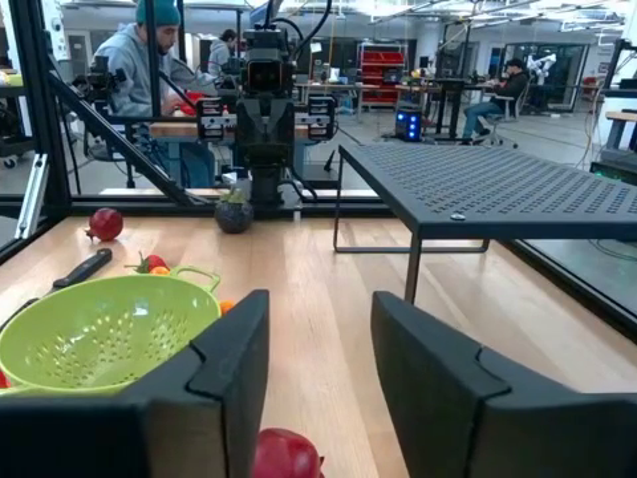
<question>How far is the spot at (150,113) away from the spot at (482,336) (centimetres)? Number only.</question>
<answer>198.7</answer>
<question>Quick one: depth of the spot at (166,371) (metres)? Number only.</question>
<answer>0.064</answer>
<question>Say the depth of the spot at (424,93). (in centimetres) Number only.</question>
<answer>470.9</answer>
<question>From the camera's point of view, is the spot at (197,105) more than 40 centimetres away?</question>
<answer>yes</answer>
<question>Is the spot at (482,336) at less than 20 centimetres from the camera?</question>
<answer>no</answer>
